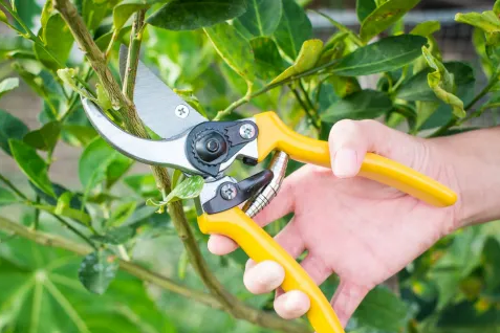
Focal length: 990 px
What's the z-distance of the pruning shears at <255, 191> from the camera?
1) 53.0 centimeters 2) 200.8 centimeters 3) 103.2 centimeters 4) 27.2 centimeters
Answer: 1) 53.0 centimeters
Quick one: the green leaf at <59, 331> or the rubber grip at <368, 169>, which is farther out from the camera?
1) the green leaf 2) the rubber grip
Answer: 1) the green leaf
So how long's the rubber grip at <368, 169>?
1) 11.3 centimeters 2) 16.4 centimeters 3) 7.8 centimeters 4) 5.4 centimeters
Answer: 1) 11.3 centimeters
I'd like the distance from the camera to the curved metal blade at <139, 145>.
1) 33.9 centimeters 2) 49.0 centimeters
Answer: 2) 49.0 centimeters
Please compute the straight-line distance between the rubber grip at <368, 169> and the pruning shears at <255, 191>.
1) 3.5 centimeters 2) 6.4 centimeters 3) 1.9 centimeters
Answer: 2) 6.4 centimeters
